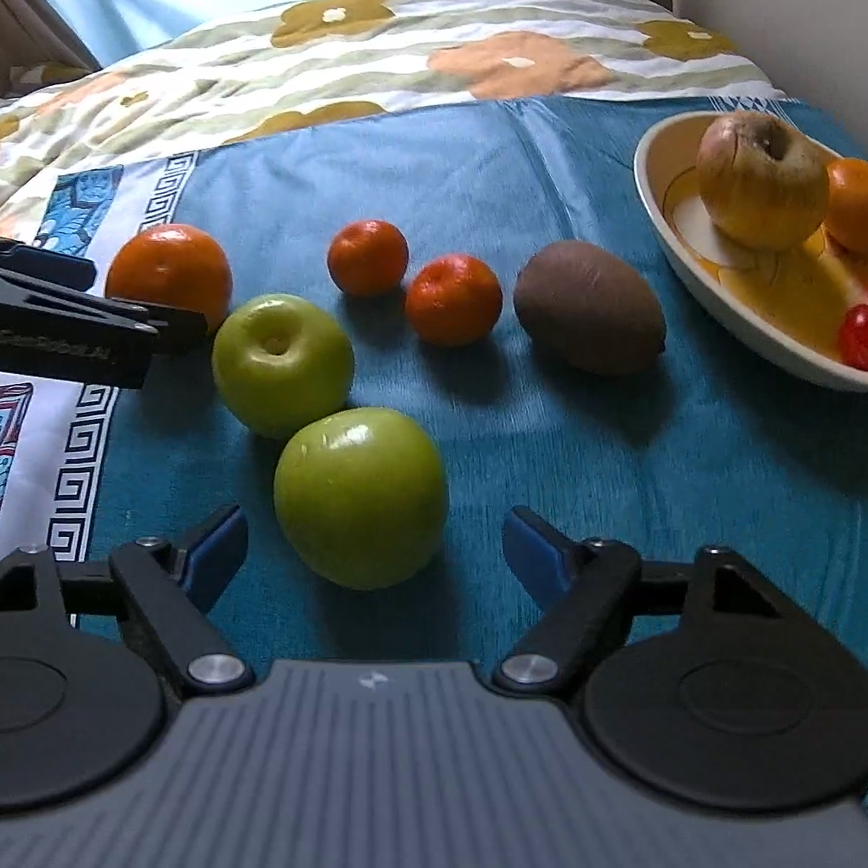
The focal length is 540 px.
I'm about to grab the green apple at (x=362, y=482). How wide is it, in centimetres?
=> 5.2 cm
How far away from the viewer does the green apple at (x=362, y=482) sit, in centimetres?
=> 14.7 cm
